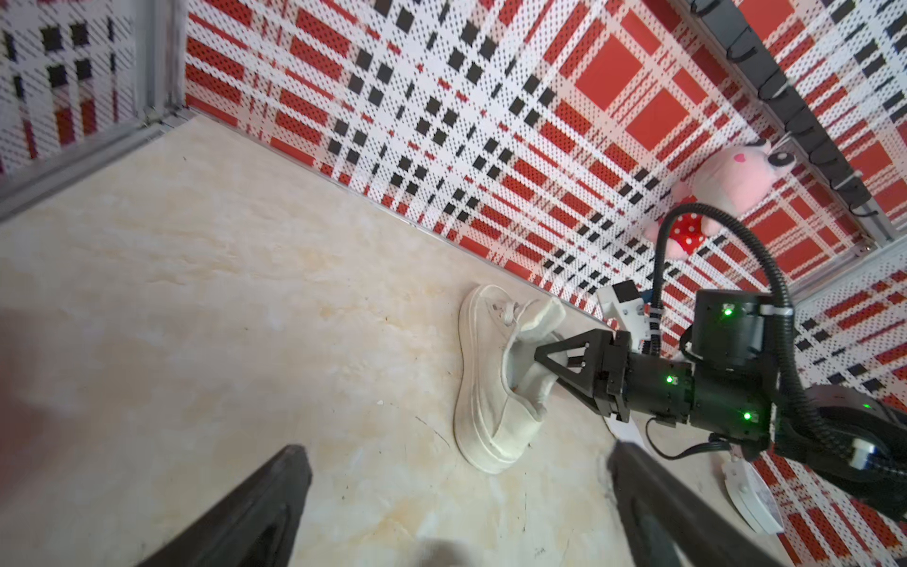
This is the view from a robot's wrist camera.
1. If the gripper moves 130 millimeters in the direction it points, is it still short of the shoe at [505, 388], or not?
yes
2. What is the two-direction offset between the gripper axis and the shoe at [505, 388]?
Shift 5.0 centimeters right and 15.5 centimeters down.
